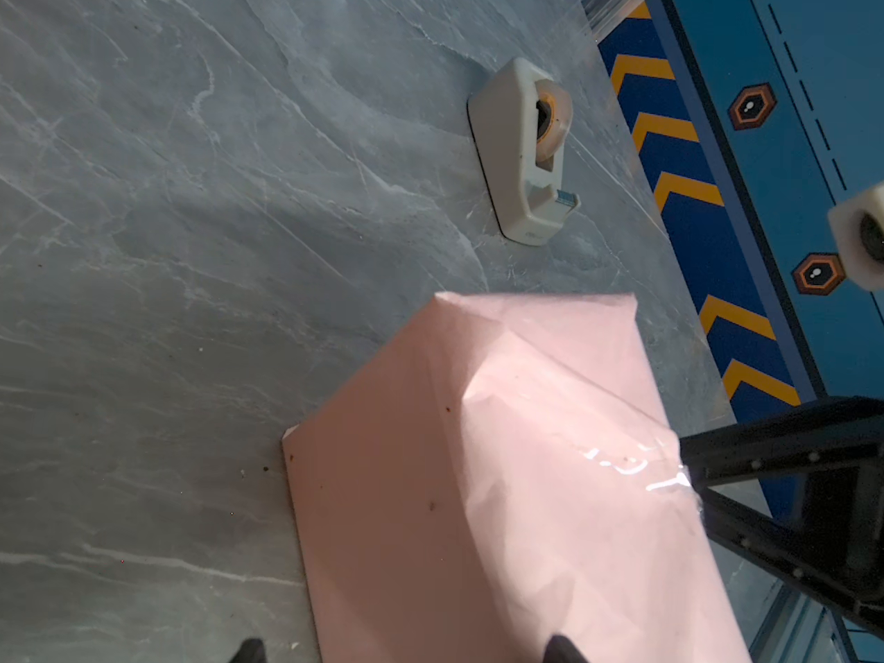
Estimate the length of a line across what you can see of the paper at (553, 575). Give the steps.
Real size ≈ 14.6 cm
Endpoints: (322, 655), (700, 525)
Size in pixels = sqrt((700 - 322)^2 + (655 - 525)^2) = 400 px
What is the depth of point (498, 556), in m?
0.106
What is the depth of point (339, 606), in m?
0.177
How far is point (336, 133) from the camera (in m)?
0.279
